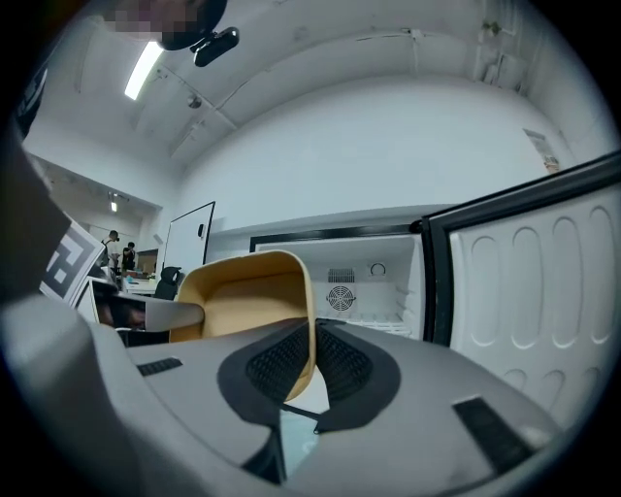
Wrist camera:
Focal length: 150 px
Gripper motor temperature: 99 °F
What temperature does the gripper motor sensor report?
99 °F
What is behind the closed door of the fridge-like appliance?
The appliance's door isn't closed; it is standing open, to the right.
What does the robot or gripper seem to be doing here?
It seems to be moving a tan container into or out of an open fridge or freezer.
What distance is pixel 182,170 from the camera at?
About 226.5 cm.
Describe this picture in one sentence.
A wide, round fisheye view shows a grey and black gripper by a tan container, with an open white fridge or freezer in front and an office-like room with people in the background.
